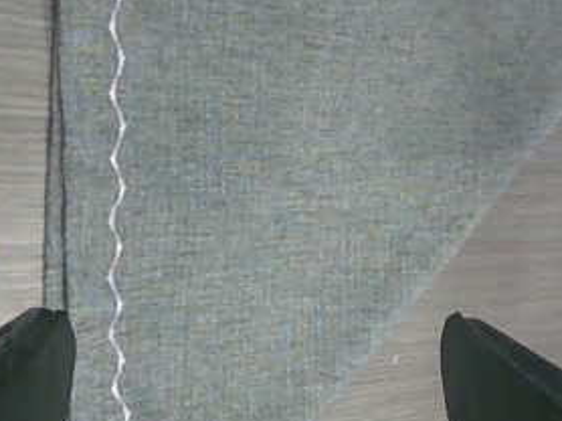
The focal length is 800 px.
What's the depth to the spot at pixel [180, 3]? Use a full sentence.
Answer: The distance from the camera to the spot at pixel [180, 3] is 296 millimeters.
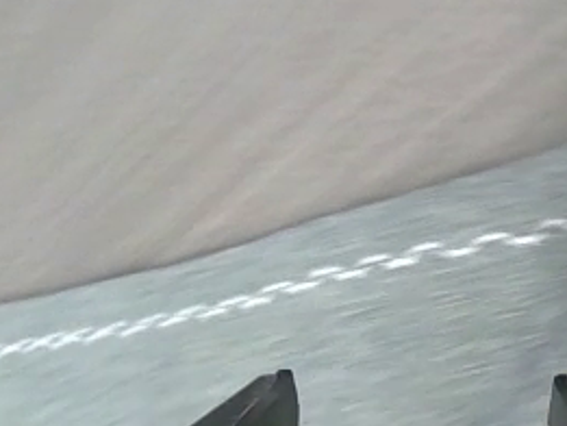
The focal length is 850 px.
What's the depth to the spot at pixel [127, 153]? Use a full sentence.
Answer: The distance from the camera to the spot at pixel [127, 153] is 363 millimeters.
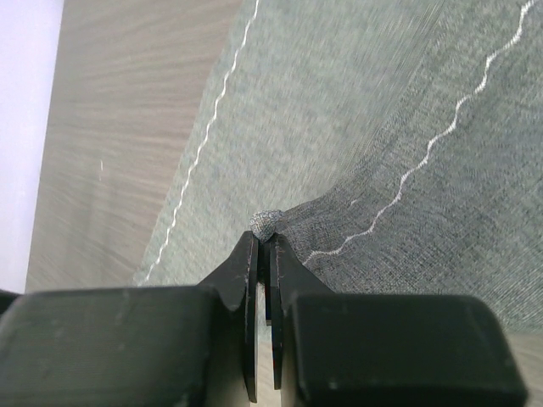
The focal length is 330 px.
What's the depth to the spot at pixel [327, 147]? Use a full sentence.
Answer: The distance from the camera to the spot at pixel [327, 147] is 232 millimeters.
